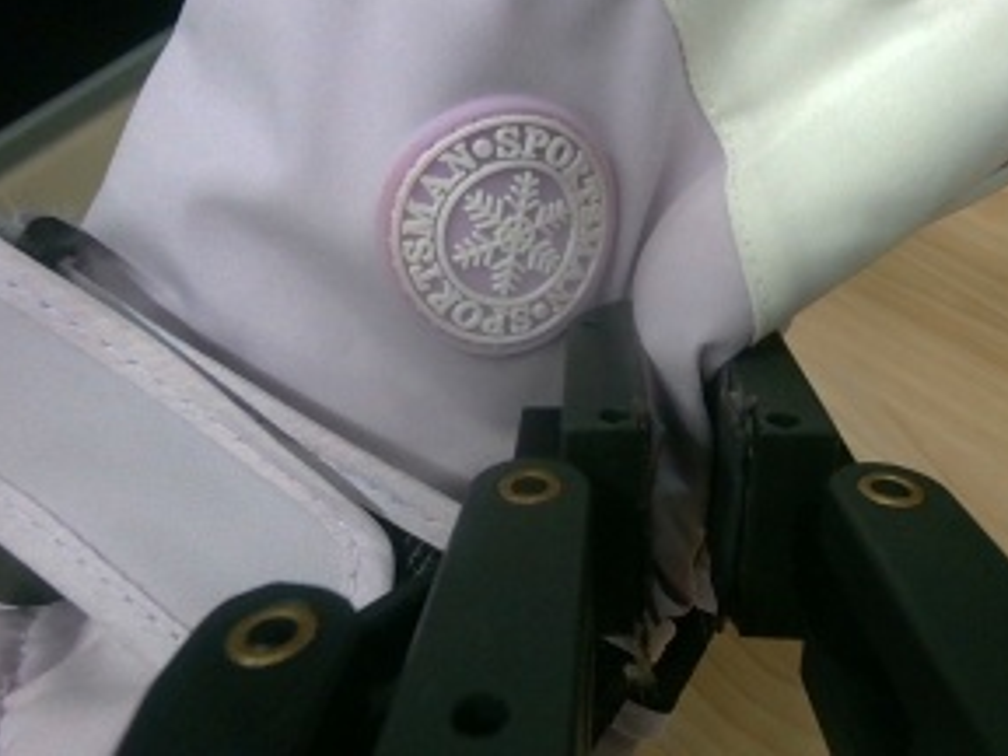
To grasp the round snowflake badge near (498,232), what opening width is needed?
Roughly 2.6cm.

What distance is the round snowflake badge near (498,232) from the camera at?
Roughly 9.0cm.

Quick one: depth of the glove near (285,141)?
Roughly 8.7cm.

